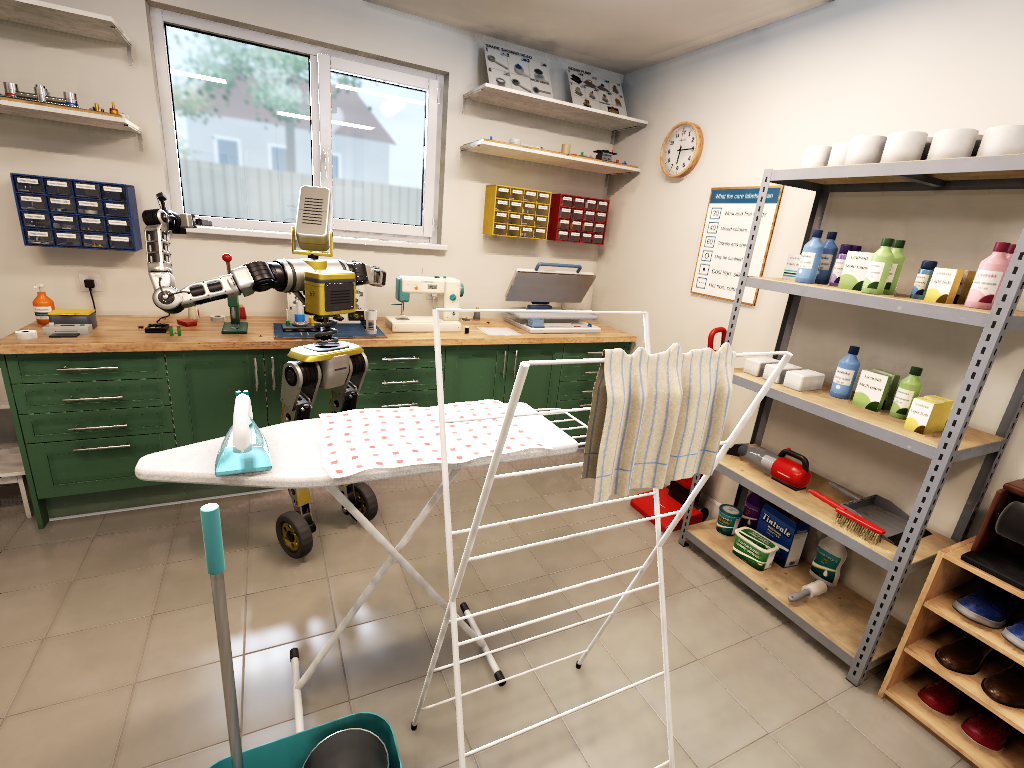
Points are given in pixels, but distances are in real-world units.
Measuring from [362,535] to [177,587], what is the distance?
74.1 cm

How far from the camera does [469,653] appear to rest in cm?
176.6

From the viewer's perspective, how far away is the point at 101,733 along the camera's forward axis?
1391 mm

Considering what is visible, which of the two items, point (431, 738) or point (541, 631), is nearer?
point (431, 738)

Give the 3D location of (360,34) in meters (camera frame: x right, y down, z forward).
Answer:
(-0.805, -1.857, 2.590)

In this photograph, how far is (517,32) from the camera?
2.768 m

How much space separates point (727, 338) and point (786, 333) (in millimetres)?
398

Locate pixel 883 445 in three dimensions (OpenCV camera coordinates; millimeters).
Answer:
(1536, 254, 2017)

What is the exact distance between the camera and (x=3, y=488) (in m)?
2.445

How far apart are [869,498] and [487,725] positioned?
1699 millimetres

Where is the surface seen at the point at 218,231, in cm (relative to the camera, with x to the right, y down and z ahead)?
(-152.9, -79.4, 254.0)

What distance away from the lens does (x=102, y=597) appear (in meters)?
1.853

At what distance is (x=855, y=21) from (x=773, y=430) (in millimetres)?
1796

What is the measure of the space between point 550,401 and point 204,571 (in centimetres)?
204.2

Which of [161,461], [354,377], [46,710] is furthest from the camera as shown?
[354,377]

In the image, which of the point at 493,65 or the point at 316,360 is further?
the point at 493,65

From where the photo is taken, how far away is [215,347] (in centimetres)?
222.3

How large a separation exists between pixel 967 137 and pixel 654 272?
1.719m

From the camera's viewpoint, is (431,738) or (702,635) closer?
(431,738)

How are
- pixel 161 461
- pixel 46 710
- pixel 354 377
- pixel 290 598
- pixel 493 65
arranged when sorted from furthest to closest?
pixel 493 65 → pixel 354 377 → pixel 290 598 → pixel 46 710 → pixel 161 461

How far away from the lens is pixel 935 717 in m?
1.641

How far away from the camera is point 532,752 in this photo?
145.3cm

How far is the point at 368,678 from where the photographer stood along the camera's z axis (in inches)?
64.31
